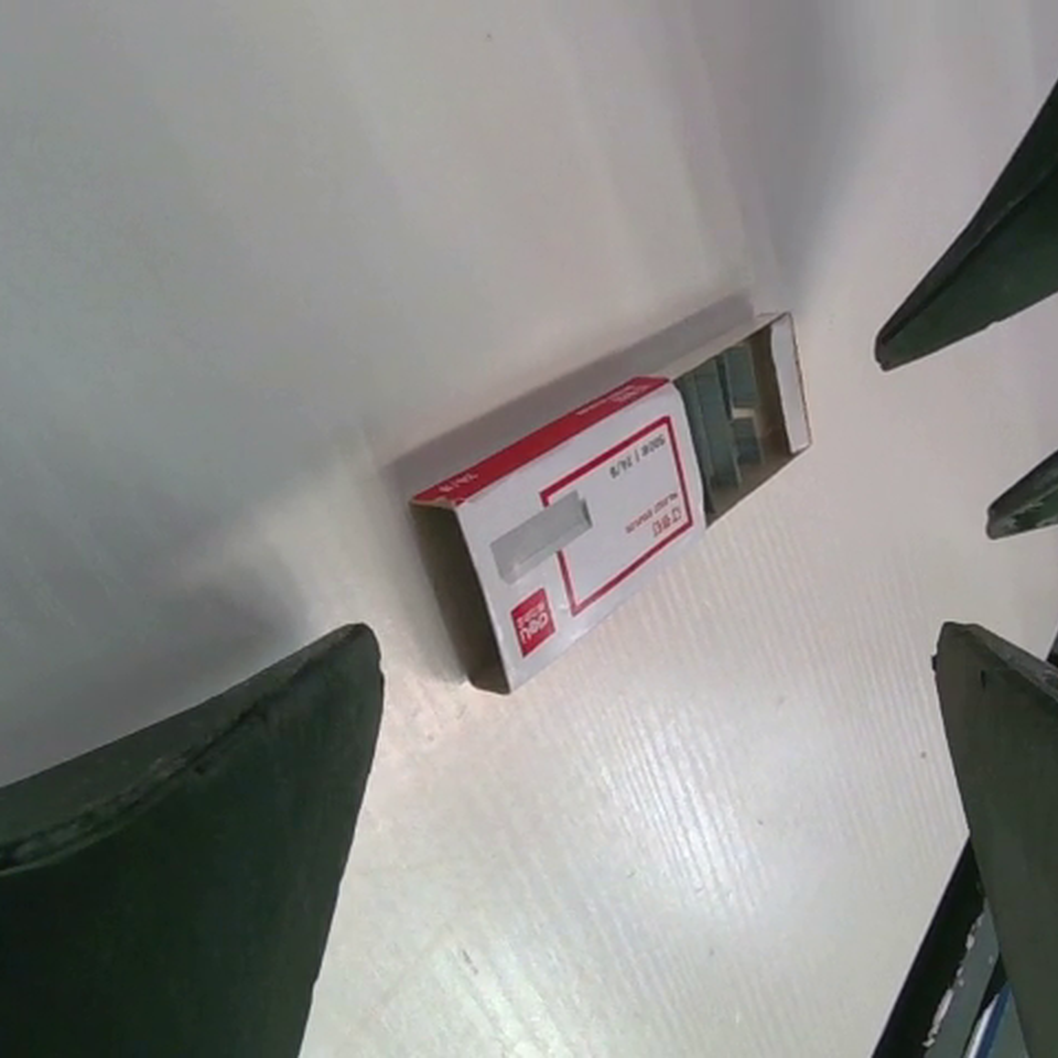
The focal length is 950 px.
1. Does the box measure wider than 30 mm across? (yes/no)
yes
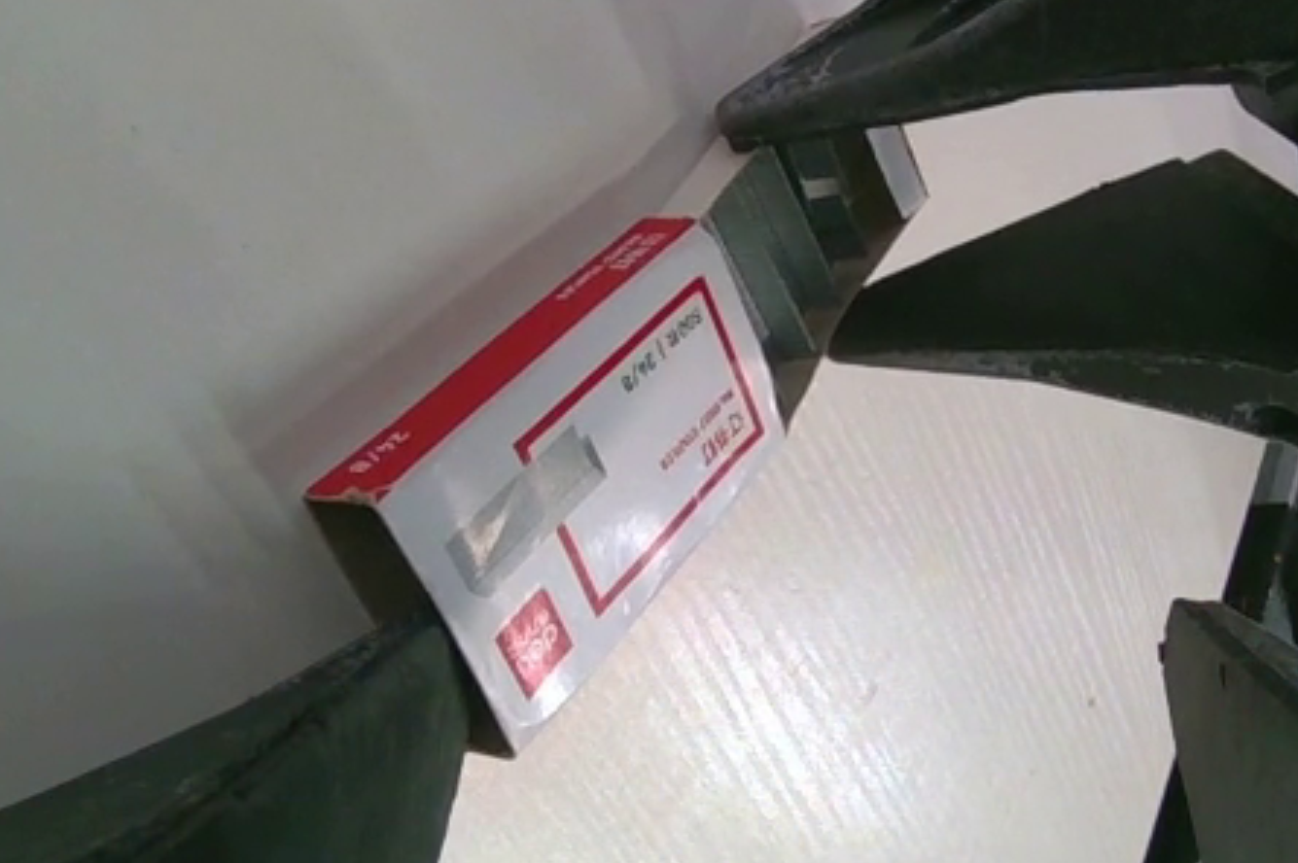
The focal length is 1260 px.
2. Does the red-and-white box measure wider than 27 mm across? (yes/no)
yes
